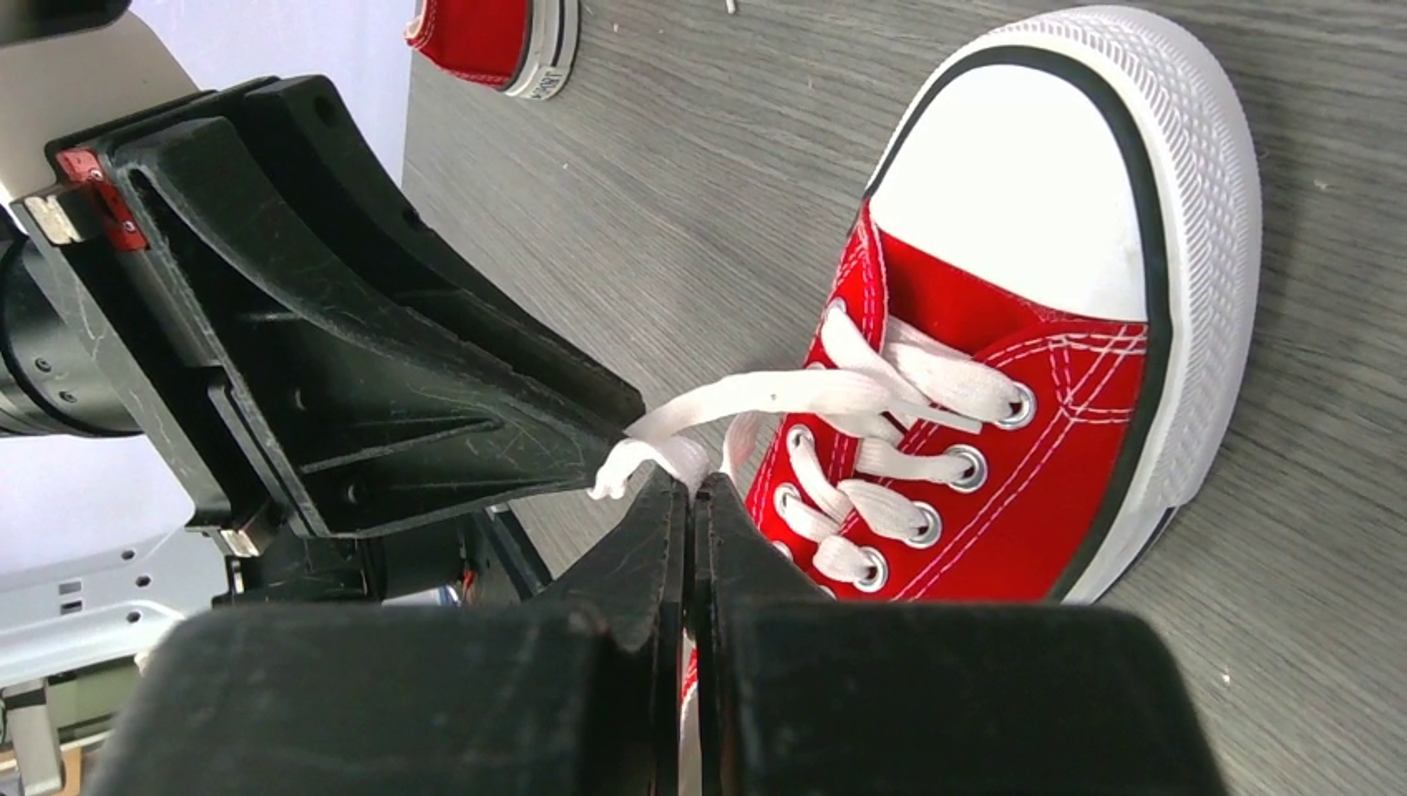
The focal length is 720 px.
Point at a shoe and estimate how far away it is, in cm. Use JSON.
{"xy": [500, 42], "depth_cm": 32.3}
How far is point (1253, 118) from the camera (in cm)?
14.1
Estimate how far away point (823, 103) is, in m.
0.227
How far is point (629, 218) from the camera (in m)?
0.321
